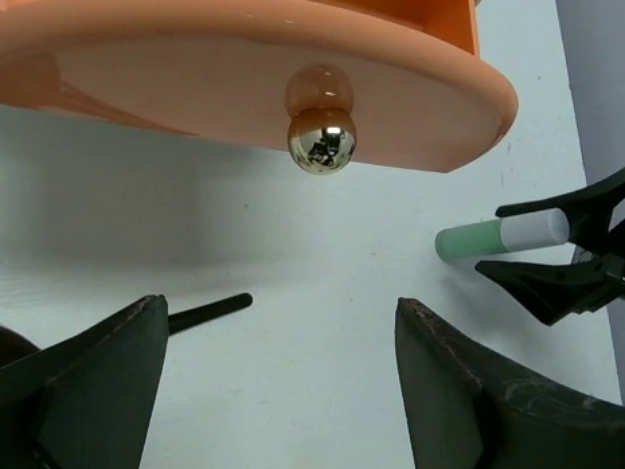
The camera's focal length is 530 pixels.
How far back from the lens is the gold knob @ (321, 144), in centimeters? The camera is 16.9cm from the gold knob @ (321, 144).
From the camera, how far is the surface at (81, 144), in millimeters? Somewhere near 330mm.
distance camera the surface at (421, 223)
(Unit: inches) Approximately 19.8in.
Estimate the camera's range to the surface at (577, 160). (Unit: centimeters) The camera is 69.9cm from the surface at (577, 160).
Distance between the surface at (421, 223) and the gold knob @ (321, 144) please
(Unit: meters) roughly 0.349m
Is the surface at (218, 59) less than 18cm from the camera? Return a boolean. True
